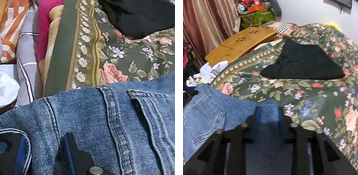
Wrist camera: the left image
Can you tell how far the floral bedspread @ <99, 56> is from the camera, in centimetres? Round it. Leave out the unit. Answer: 21
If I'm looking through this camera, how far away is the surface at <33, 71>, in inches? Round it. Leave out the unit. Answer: 9
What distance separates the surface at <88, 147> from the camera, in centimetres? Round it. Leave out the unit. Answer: 11
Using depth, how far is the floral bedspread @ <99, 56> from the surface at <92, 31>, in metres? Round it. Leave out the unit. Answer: 0.04
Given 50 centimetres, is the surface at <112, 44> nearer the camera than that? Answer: Yes
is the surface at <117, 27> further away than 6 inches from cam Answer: Yes
